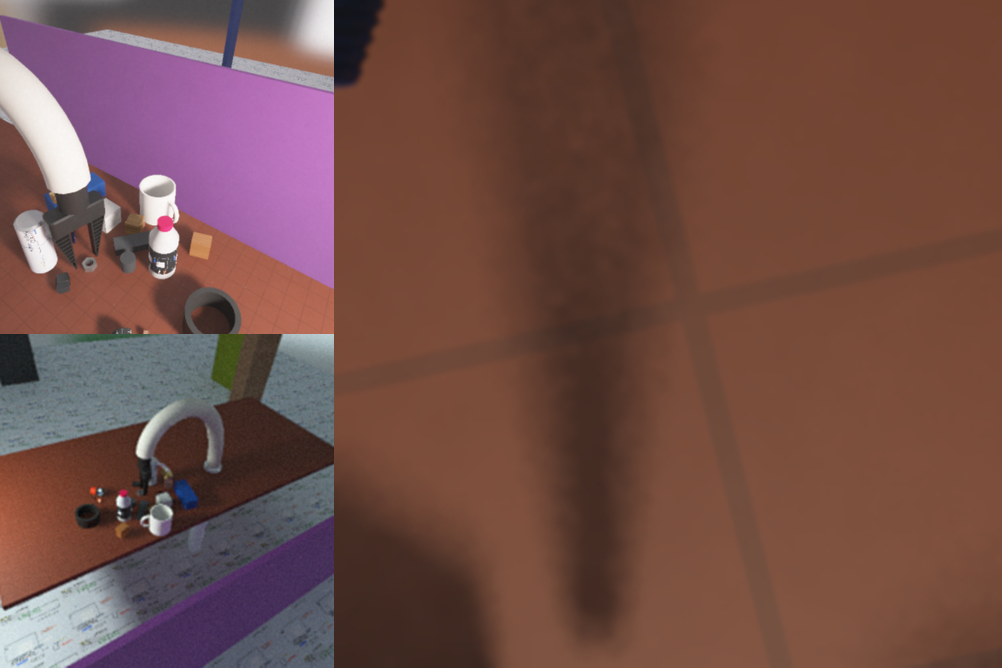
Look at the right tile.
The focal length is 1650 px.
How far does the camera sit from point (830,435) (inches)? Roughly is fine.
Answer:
5 in
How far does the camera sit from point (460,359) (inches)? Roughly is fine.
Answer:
5 in
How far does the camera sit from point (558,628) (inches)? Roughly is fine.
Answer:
5 in
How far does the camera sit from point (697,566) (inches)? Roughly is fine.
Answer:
5 in
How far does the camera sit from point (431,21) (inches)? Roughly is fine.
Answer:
4 in
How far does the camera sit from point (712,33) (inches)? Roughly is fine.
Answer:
4 in
